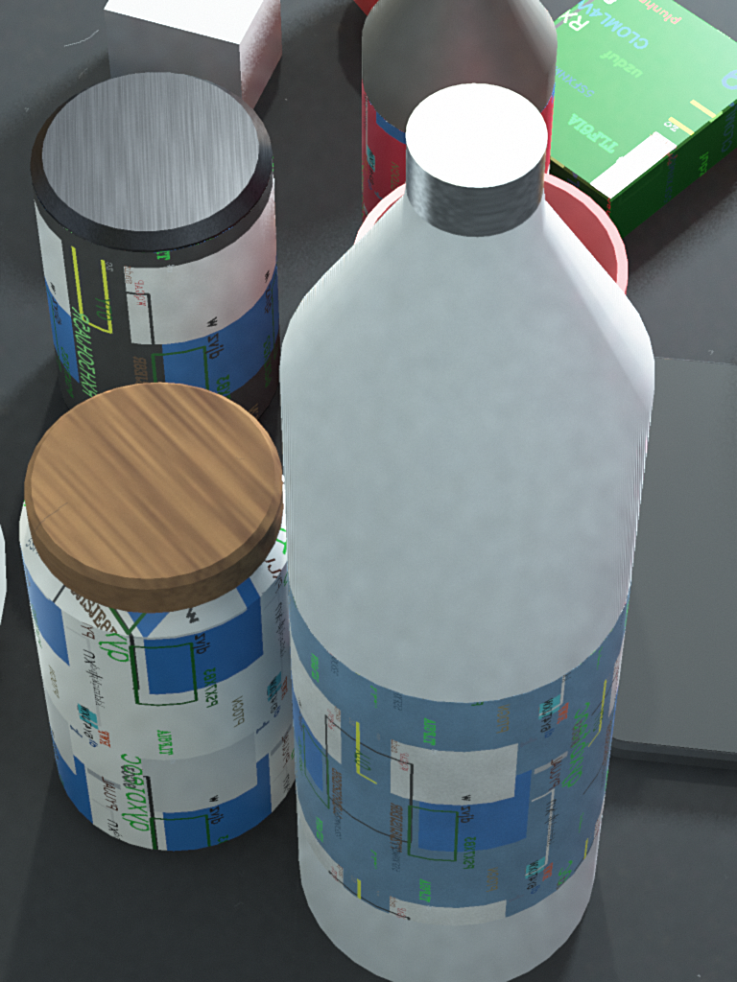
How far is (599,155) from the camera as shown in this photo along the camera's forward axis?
1.015m

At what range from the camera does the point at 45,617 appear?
0.806 meters

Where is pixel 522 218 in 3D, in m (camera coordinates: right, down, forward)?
(0.033, -0.059, 0.637)

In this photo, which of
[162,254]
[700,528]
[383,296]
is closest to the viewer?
[383,296]

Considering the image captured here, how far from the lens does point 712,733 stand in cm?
89.9

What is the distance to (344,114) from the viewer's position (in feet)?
3.490

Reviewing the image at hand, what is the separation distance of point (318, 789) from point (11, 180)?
0.326 metres

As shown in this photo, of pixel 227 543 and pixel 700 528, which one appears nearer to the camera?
pixel 227 543

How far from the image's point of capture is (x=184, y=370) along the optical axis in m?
0.932

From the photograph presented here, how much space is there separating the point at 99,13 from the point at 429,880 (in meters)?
0.420

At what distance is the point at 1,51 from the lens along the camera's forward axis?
3.552ft

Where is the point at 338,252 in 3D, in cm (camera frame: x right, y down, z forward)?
(-1.0, -8.2, 102.5)

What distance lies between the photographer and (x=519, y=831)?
789 mm

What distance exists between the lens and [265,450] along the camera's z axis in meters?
0.798

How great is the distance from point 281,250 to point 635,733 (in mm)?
230

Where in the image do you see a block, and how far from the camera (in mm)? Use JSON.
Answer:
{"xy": [198, 40], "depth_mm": 1032}

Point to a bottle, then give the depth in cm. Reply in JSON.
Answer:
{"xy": [460, 556], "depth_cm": 68.2}

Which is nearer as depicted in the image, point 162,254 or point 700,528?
point 162,254

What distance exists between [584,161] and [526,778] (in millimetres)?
310
